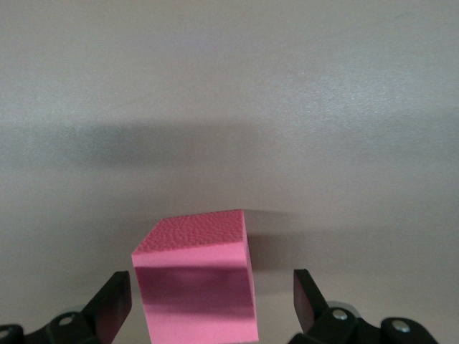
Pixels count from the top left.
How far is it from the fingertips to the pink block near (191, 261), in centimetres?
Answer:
3.3 centimetres
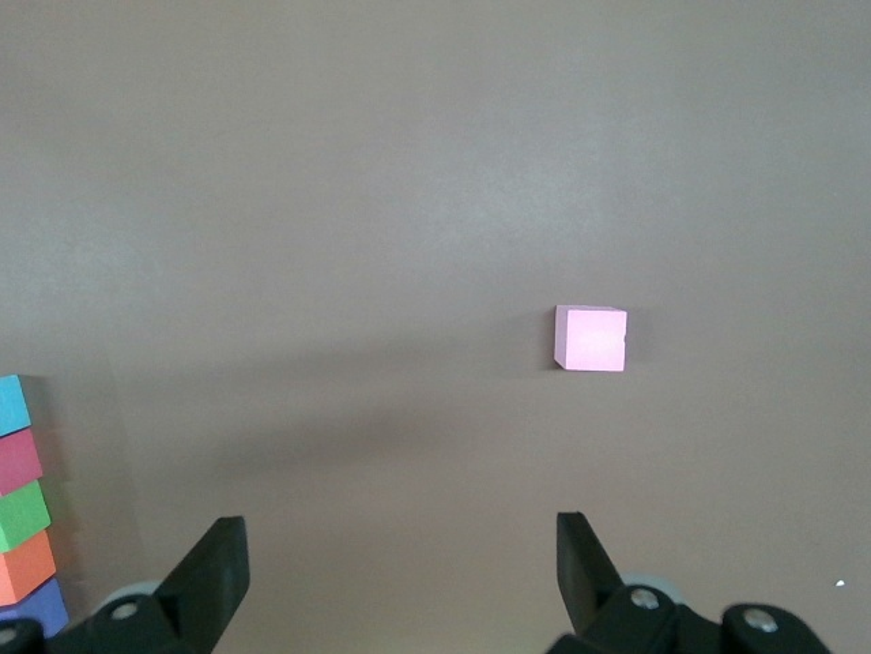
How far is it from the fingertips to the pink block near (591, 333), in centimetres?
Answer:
40.5 centimetres
